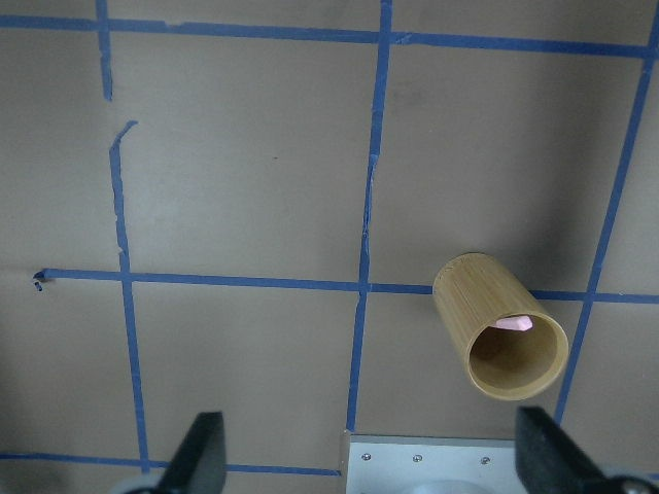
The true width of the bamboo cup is 0.08 m.
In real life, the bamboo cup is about 0.14 m long.
